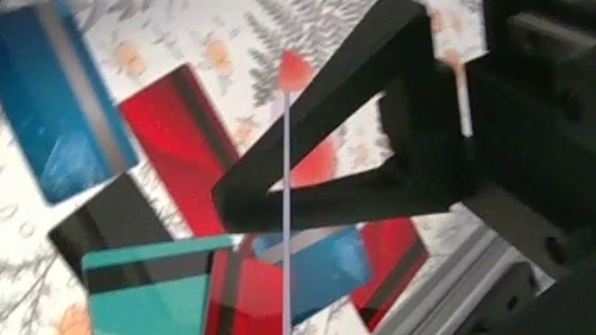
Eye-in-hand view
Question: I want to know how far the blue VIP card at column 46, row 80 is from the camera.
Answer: 32.7 centimeters

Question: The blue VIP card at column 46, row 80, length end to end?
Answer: 8.4 centimeters

